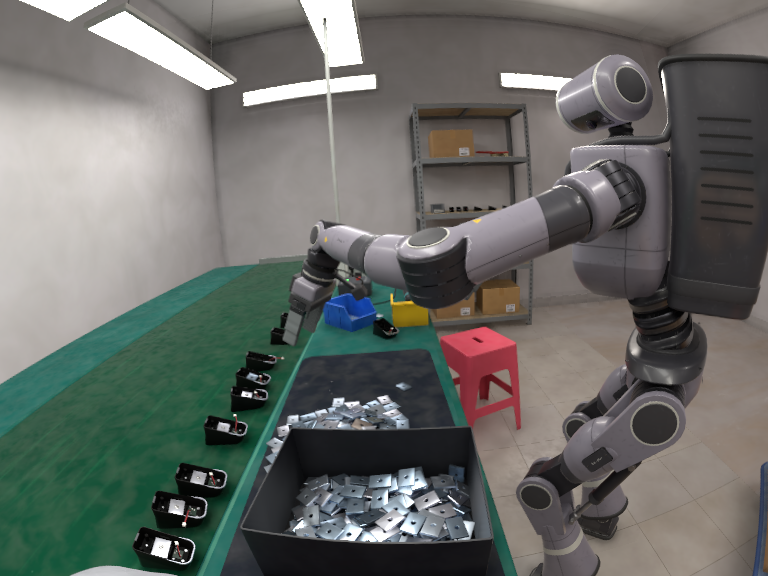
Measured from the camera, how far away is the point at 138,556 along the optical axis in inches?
10.69

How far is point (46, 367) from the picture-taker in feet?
2.61

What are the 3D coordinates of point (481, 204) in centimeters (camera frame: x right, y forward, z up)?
(85.9, 316.7, 73.6)

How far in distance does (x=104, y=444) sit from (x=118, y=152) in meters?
1.96

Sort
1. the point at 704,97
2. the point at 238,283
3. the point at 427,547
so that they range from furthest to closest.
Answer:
the point at 238,283, the point at 704,97, the point at 427,547

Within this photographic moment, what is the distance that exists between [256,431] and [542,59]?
3675 mm

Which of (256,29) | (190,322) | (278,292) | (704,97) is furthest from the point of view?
(256,29)

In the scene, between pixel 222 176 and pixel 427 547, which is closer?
pixel 427 547

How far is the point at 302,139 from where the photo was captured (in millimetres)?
3033

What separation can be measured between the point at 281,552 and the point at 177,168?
2.86 metres

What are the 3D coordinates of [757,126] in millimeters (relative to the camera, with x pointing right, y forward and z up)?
(571, 327, 247)

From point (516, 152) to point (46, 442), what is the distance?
350.5cm

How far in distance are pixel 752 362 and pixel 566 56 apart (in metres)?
3.07

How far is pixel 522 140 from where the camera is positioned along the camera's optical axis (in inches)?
118.89

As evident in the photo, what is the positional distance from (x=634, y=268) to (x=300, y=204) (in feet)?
9.71

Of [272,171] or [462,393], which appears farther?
[272,171]

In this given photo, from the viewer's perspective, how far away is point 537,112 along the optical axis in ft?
9.68

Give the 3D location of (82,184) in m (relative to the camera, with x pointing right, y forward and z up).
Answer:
(-1.561, 1.445, 0.536)

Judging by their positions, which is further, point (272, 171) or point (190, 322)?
point (272, 171)

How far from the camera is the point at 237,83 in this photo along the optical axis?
113.83 inches

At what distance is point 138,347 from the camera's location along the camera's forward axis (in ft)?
3.16

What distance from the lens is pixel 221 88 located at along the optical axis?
2.90 metres

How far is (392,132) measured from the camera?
9.911ft
